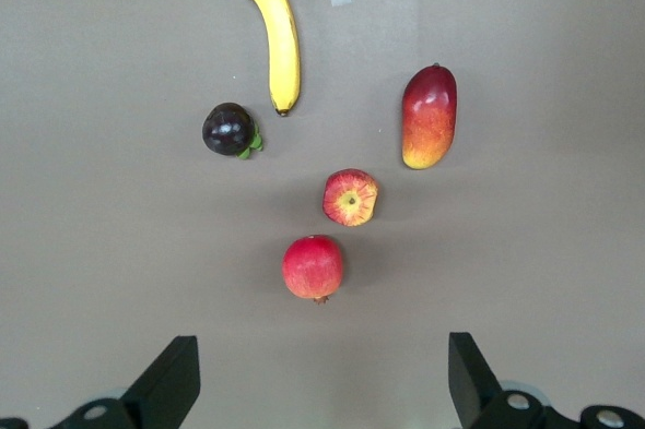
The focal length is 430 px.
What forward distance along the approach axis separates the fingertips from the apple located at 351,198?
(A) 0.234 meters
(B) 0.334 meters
(B) 0.334 meters
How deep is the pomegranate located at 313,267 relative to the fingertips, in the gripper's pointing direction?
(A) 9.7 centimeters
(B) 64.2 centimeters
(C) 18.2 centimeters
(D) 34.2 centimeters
(D) 34.2 centimeters
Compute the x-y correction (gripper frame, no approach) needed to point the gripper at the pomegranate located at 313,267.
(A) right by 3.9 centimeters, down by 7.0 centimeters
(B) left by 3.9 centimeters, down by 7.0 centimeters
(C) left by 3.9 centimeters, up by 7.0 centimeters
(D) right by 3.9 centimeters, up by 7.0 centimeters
(B) left by 3.9 centimeters, down by 7.0 centimeters
